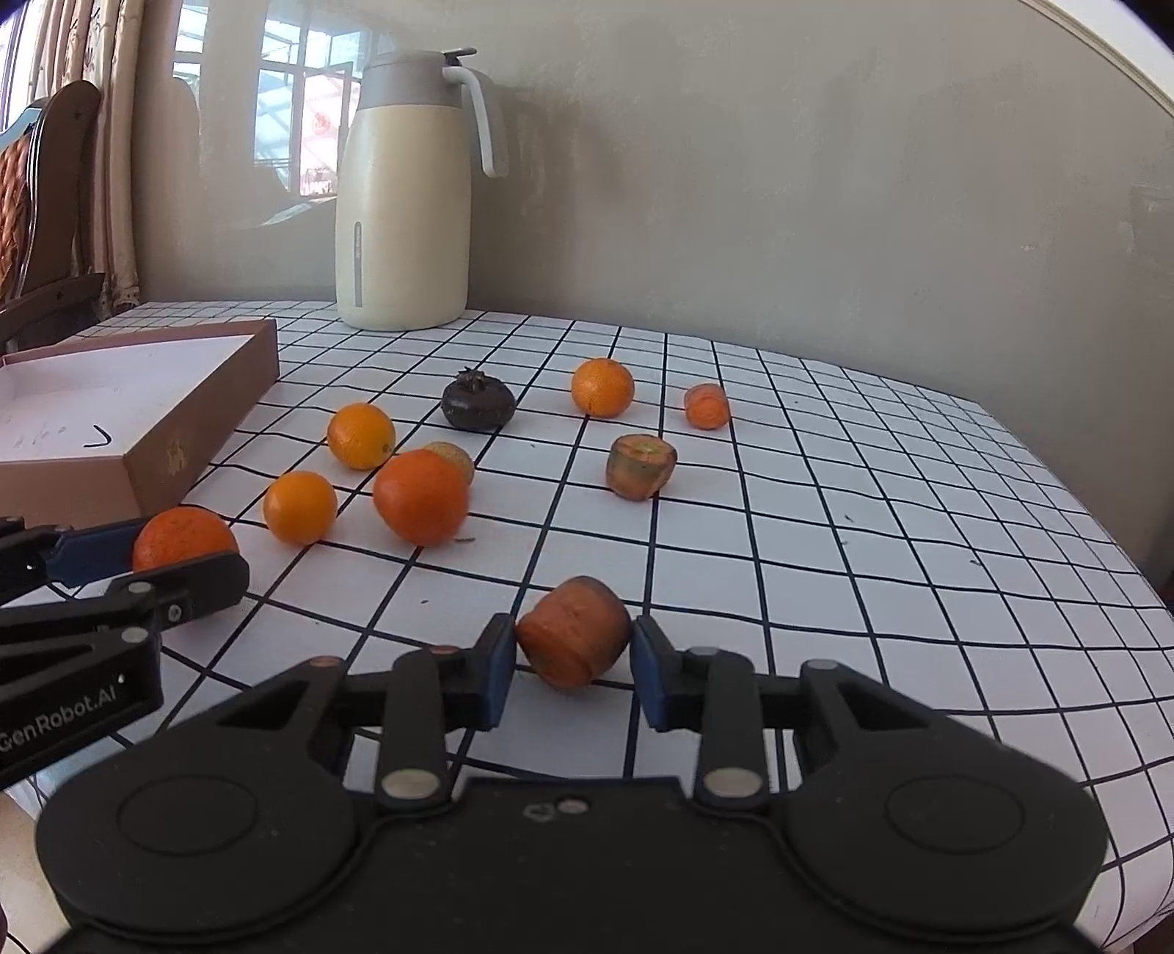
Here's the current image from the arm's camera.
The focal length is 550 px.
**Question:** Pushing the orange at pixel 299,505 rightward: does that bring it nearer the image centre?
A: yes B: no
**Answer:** A: yes

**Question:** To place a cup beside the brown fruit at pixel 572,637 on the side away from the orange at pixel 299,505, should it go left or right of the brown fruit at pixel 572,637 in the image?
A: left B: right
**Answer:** B: right

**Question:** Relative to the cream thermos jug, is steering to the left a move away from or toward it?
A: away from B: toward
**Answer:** B: toward

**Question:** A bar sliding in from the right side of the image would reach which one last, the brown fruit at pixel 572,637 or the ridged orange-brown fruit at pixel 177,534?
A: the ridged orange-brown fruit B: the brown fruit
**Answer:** A: the ridged orange-brown fruit

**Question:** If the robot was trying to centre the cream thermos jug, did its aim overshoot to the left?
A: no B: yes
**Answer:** A: no

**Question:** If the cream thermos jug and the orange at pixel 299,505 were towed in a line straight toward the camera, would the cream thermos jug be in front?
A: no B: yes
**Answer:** A: no

